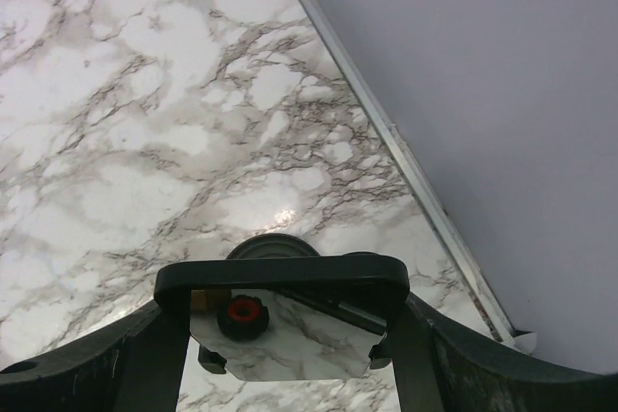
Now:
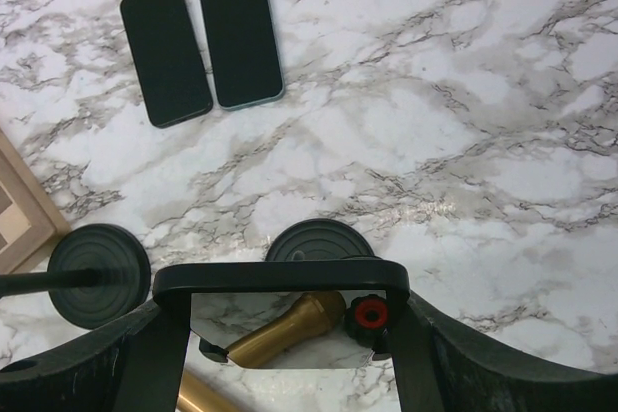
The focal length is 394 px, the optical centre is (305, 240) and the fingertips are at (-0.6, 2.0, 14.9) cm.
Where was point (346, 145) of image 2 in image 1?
[74, 237]
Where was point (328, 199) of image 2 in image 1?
[76, 296]
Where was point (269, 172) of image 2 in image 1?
[2, 293]
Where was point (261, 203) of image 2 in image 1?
[5, 328]
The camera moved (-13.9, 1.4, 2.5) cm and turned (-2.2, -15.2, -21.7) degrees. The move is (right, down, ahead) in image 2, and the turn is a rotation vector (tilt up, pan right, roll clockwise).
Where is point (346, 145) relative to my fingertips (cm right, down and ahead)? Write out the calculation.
Same point in image 1: (74, 237)
Lens distortion: small
Without the rotation = (74, 237) rotated by (2.2, 15.2, 21.7) degrees = (213, 165)
Shift in x = 213 − 346 = -133 px
Pixels from centre = 213 − 305 = -92 px
Depth = (focal length × move right − pixels from centre × move ahead) / shift = (394 × (-13.9) − (-92) × 2.5) / (-133) = (-5476.6 − (-230)) / (-133) = -5246.6 / (-133) = 39.4 cm
Right of the camera = (x − centre x) × depth / focal length = (346 − 305) × 39.4 / 394 = 4.1 cm
Down from the camera = (y − centre y) × depth / focal length = (145 − 240) × 39.4 / 394 = -9.5 cm
From the fingertips = (right, down, depth) − fingertips = (4.1, -9.5, 39.4) − (-0.6, 2.0, 14.9) = (4.7, -11.5, 24.5) cm
Between the fingers? no
